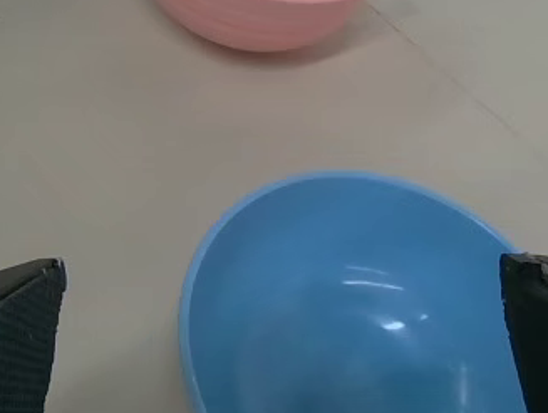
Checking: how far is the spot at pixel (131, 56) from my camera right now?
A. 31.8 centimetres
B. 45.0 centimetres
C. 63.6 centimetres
A. 31.8 centimetres

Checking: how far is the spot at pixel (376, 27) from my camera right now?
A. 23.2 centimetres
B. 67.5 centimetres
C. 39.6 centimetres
C. 39.6 centimetres

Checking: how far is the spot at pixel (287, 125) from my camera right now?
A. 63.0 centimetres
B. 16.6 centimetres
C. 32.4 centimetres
C. 32.4 centimetres

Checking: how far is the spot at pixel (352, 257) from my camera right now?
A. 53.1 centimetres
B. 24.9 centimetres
B. 24.9 centimetres

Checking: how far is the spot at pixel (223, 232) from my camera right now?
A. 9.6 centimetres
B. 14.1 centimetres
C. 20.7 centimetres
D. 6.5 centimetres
C. 20.7 centimetres

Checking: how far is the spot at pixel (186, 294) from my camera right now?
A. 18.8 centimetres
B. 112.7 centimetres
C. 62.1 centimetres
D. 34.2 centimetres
A. 18.8 centimetres

